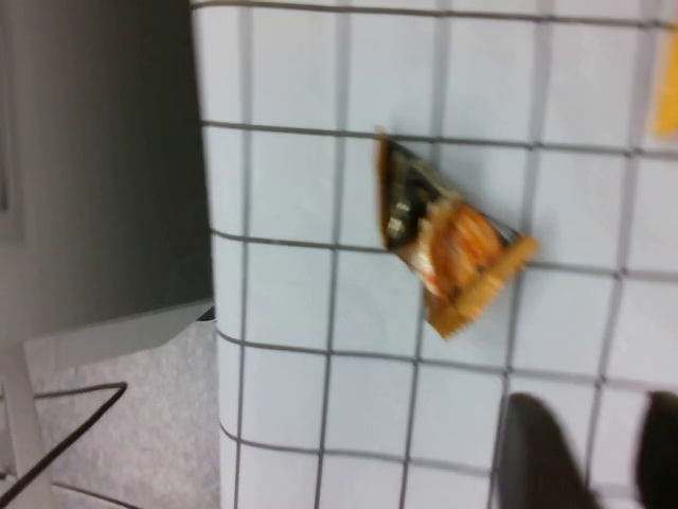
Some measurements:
Prompt: Say how far the spot at (625, 72) is from the small orange packet @ (451, 249). I need it in cm.
Response: About 10.2 centimetres

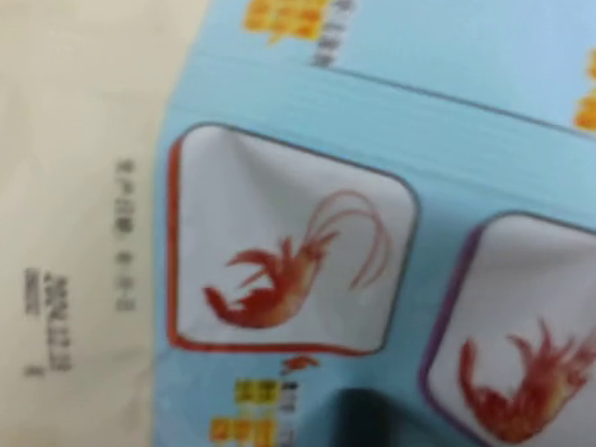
Prompt: Say how far the spot at (366, 176) is from the spot at (539, 248). I need it in cm.
Response: About 2.9 centimetres

